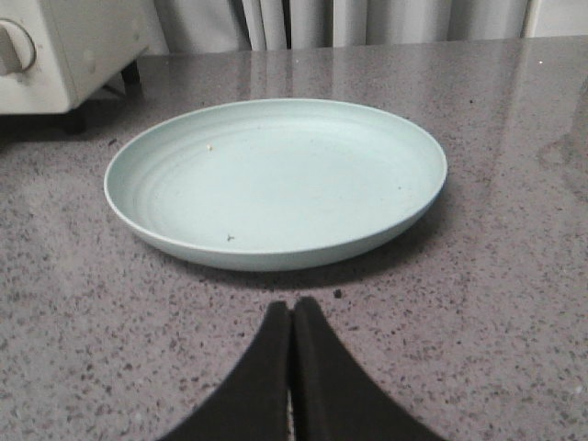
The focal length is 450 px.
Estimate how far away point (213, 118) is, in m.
0.343
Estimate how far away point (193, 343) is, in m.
0.186
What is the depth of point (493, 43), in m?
0.599
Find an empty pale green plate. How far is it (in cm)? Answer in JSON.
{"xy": [277, 179], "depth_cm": 29.4}
